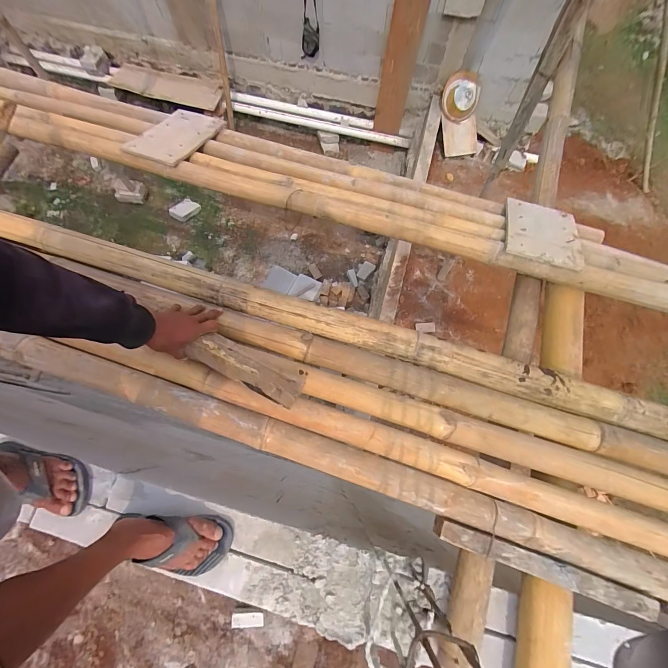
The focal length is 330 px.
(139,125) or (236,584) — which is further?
(139,125)

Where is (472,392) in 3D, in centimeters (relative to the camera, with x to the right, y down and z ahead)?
(27.6, 11.6, 66.0)

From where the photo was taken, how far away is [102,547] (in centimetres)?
60.6

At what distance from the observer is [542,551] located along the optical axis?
1.955 feet

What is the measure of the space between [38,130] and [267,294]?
3.269ft

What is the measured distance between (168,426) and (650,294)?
250.8cm

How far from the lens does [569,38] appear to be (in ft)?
3.967

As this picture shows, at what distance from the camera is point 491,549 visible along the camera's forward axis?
0.582 meters

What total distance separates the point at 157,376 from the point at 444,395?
0.584 m

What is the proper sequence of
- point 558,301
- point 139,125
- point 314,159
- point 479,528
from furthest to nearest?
point 139,125 > point 314,159 > point 558,301 > point 479,528

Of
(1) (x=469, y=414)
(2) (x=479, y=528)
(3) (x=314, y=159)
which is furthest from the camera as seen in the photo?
(3) (x=314, y=159)

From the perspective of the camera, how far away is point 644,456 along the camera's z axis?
654 millimetres

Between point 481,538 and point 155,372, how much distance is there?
696 millimetres

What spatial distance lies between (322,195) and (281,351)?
461 mm

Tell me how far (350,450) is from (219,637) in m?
2.422

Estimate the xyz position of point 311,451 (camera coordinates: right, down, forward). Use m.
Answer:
(-0.043, 0.222, 0.618)

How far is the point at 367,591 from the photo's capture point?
0.676 meters

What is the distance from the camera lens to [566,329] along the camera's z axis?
0.790 m

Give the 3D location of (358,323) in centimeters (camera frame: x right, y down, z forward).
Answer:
(5.0, -2.1, 67.4)

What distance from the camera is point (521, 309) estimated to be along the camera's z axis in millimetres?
905

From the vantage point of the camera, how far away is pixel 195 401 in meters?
0.636

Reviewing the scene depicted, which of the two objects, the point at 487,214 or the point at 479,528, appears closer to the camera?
the point at 479,528

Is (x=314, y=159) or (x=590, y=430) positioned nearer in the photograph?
(x=590, y=430)
